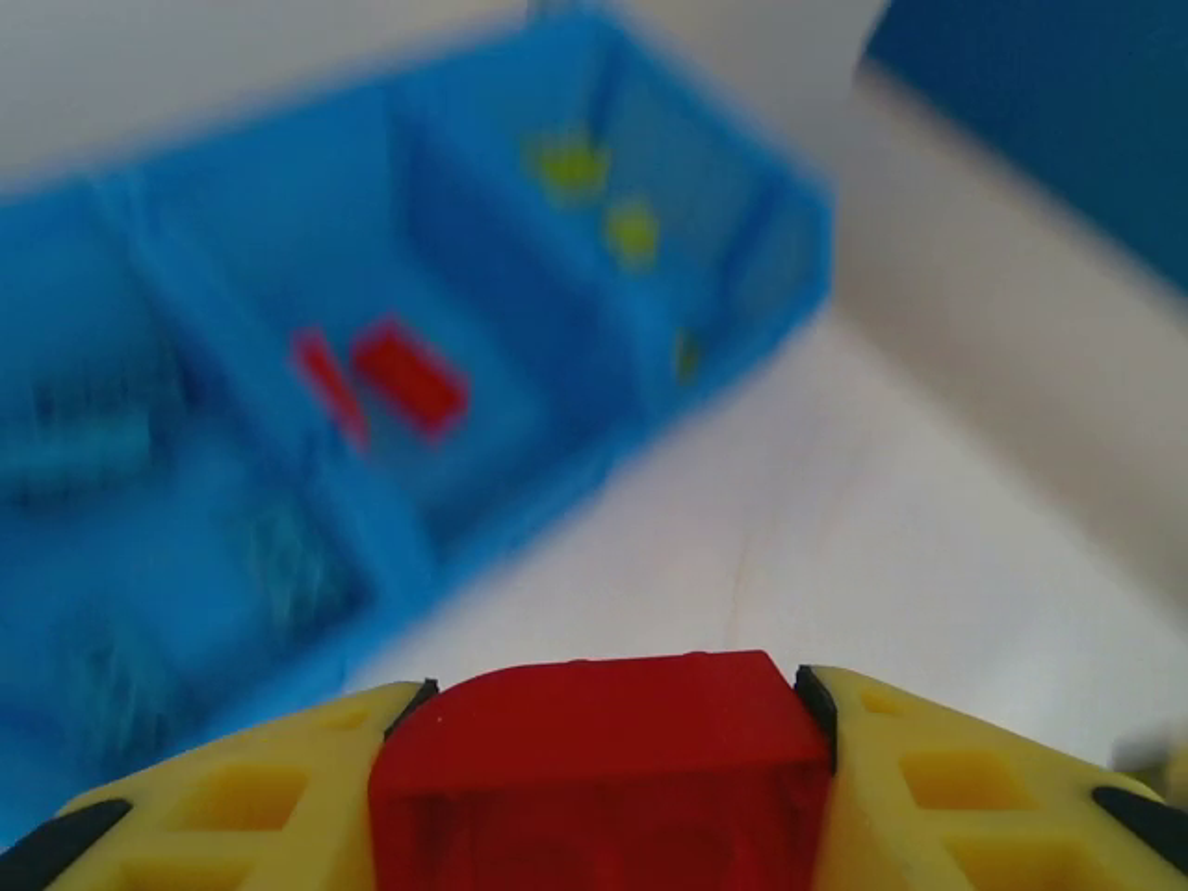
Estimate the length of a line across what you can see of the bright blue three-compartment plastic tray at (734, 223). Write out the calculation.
Actual span ~ 23.5 cm
Opposite edges: (232, 127), (447, 594)
Apparent span = sqrt((447 - 232)**2 + (594 - 127)**2) = 514 px
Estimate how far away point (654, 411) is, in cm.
36.7
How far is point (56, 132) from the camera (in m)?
0.376
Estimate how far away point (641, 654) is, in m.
0.378
